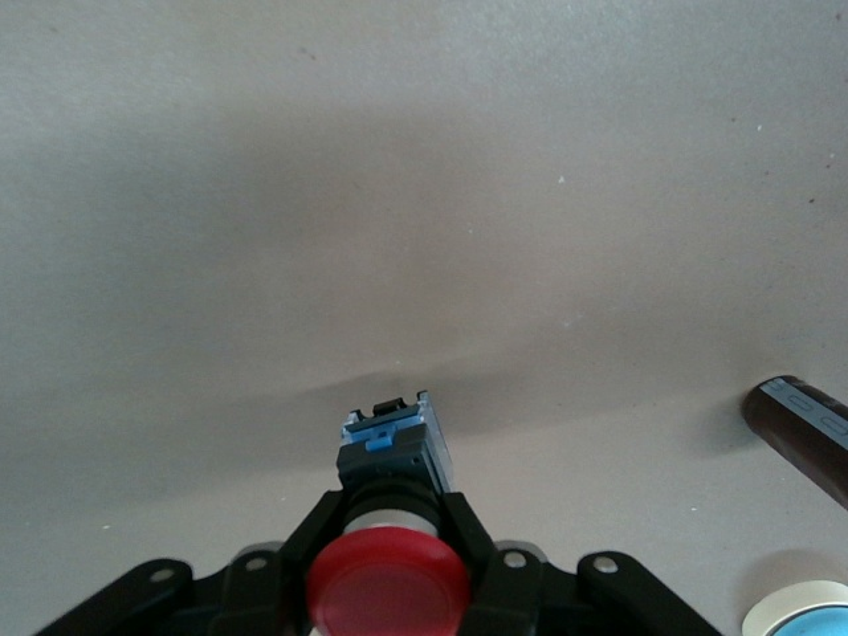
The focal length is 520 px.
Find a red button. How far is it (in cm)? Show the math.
Pixel: (380, 582)
Endpoints: (308, 581), (468, 581)
Size in pixels = 468 - 308 = 160 px
Real size ≈ 3.5 cm
Distance = focal length · real size / size in pixels = 520 · 3.5 / 160 = 11.4 cm
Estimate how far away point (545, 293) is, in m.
0.19
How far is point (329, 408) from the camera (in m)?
0.21
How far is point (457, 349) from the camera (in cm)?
20.3
